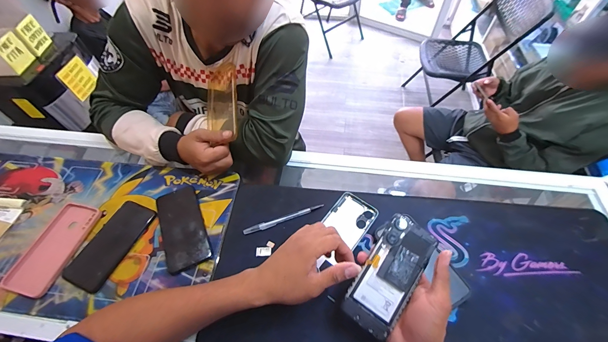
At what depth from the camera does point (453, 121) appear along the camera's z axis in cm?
136.2

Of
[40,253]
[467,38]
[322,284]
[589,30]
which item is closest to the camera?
[322,284]

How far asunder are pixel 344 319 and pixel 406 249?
5.40 inches

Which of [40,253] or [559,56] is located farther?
[559,56]

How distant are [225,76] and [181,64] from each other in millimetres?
97

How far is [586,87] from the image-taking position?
0.976 meters

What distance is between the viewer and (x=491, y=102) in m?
1.036

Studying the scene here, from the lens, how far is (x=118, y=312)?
35.1 centimetres

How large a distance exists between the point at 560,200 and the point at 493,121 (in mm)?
556

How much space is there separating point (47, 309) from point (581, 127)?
1482 millimetres

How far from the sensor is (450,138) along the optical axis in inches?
51.59

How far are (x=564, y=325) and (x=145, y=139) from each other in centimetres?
77.9

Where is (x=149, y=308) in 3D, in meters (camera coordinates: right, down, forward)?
(-0.200, 0.178, 0.359)

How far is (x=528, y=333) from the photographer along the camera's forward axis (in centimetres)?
41.1

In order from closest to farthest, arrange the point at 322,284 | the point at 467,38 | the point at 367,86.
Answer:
the point at 322,284 < the point at 467,38 < the point at 367,86

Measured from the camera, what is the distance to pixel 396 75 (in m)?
2.509

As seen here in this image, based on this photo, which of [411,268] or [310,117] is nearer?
[411,268]

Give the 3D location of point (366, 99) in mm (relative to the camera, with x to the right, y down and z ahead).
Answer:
(521, -594, 2301)

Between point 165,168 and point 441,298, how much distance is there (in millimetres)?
554

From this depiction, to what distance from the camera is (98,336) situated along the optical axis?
331 mm

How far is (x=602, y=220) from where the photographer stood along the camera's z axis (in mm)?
501

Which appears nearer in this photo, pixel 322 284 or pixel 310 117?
pixel 322 284

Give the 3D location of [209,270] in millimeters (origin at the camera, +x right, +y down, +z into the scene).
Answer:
(-160, 168, 465)
